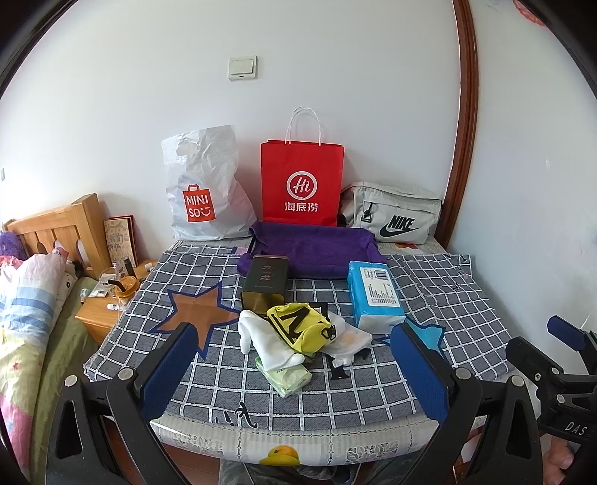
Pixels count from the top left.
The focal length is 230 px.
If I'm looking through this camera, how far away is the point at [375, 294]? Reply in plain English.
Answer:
The depth is 41.4 cm.
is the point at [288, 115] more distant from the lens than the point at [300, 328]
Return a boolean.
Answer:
True
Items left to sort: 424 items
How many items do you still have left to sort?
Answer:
I have 424 items left to sort.
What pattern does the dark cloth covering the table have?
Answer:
It has a grid of white lines on a dark grey background, with some star shapes.
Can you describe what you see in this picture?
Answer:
I see a table with a checked cover holding bags, boxes and a small pile of cloth items against a white wall, with a bed to the left and black and blue grippers in front.
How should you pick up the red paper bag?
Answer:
Lift it gently by its handles.
